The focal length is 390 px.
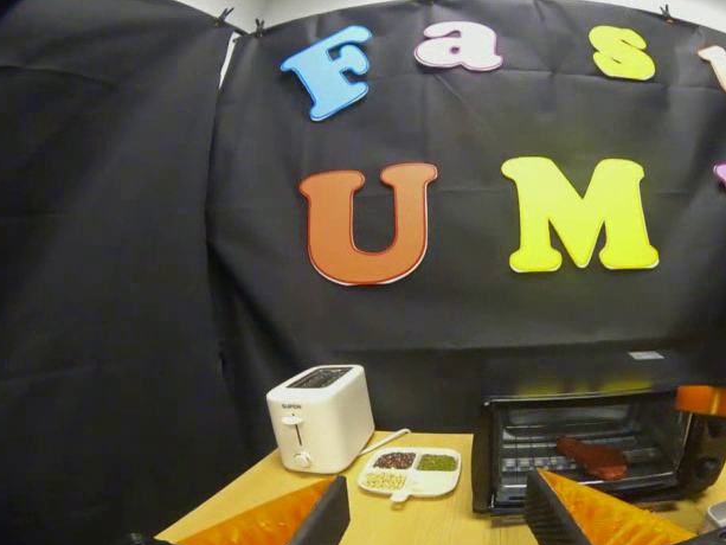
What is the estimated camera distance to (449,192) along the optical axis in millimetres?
770

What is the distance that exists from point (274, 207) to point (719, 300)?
3.366 feet

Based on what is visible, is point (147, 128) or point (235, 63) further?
point (235, 63)

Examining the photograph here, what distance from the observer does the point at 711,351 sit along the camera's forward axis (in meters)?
0.539

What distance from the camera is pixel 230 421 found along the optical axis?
802 millimetres

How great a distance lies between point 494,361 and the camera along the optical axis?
0.695m

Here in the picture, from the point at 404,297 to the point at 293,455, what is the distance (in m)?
0.408

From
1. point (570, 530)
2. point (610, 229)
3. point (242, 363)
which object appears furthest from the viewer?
point (242, 363)

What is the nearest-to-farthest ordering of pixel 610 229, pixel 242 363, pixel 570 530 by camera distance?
1. pixel 570 530
2. pixel 610 229
3. pixel 242 363

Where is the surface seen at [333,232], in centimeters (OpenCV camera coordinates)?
(-6.6, -9.8, 81.7)

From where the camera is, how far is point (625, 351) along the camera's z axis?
60.6 centimetres

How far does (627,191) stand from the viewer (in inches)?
25.86

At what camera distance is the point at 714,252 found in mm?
550

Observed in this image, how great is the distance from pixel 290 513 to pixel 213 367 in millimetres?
784

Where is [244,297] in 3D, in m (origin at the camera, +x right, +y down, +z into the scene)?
(-0.281, 0.061, 0.864)

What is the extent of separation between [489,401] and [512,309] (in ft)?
1.255

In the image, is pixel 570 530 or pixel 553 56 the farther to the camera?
pixel 553 56

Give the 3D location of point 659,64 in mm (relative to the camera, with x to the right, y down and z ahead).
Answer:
(734, -696, 638)

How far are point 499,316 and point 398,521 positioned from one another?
1.563 feet

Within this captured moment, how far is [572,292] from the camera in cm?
65.9

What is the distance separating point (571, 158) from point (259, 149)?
0.718 m

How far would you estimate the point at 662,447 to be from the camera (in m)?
0.342

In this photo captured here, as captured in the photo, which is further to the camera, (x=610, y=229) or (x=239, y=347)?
(x=239, y=347)
